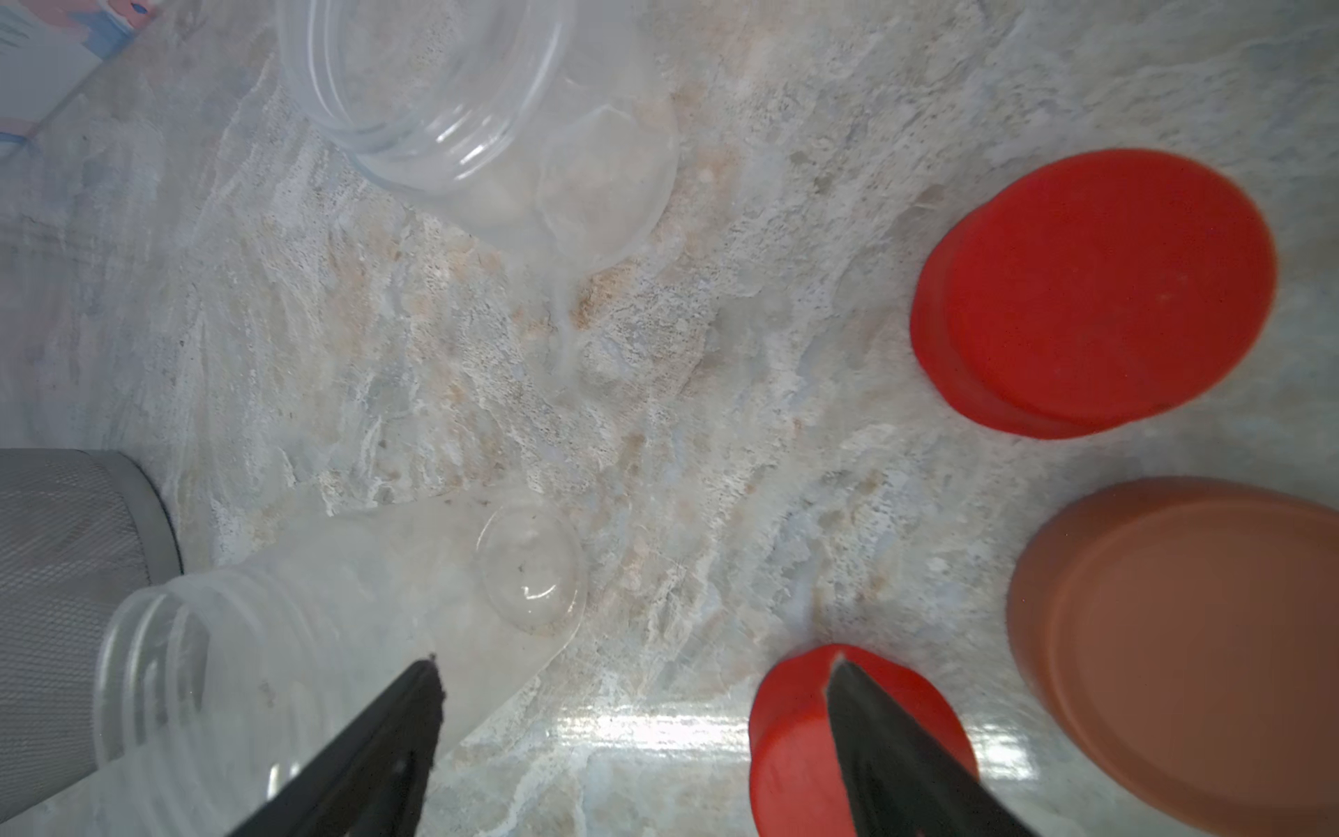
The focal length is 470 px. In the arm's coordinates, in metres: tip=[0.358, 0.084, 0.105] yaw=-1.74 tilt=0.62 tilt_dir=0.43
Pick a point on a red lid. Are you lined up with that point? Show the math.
Red lid: pixel (1093, 291)
Where the gripper would land if lowered straight down: (732, 571)
Offset right in the image ~ 0.097 m
Offset up in the image ~ 0.083 m
Image right, in the arm's axes = (cos(yaw), sin(yaw)) = (cos(-1.74), sin(-1.74)) = (-0.168, -0.986)
Image up, in the arm's axes = (-sin(yaw), cos(yaw)) = (0.986, -0.168)
Move = offset right * image right + offset up * image up = 0.097 * (-0.168, -0.986) + 0.083 * (0.986, -0.168) = (0.066, -0.110) m
New position = tip + move = (0.358, 0.084) + (0.066, -0.110) = (0.424, -0.026) m
Distance to move = sqrt(0.066**2 + (-0.110)**2) = 0.128 m
Lined up (within 0.02 m)? 0.128 >= 0.02, so no
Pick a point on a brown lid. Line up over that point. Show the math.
Brown lid: pixel (1187, 653)
Where the gripper would land if lowered straight down: (732, 571)
Offset right in the image ~ 0.119 m
Offset up in the image ~ -0.002 m
Image right, in the arm's axes = (cos(yaw), sin(yaw)) = (cos(-1.74), sin(-1.74)) = (-0.168, -0.986)
Image up, in the arm's axes = (-sin(yaw), cos(yaw)) = (0.986, -0.168)
Move = offset right * image right + offset up * image up = 0.119 * (-0.168, -0.986) + (-0.002) * (0.986, -0.168) = (-0.022, -0.117) m
New position = tip + move = (0.358, 0.084) + (-0.022, -0.117) = (0.336, -0.033) m
Distance to move = sqrt((-0.022)**2 + (-0.117)**2) = 0.119 m
Lined up before moving (within 0.02 m)? 0.119 >= 0.02, so no
